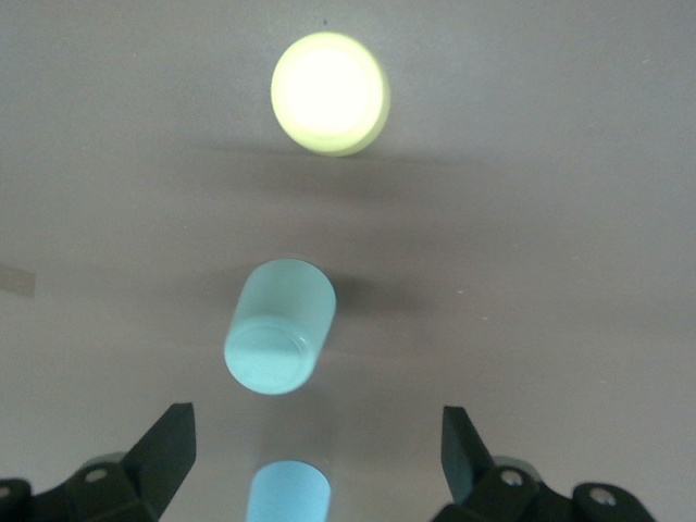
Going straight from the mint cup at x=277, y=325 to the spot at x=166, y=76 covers 184 millimetres.
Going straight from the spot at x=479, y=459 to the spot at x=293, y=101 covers 173 millimetres.
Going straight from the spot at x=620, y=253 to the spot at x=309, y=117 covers 261 millimetres.
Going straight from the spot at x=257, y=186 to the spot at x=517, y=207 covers 191 millimetres.
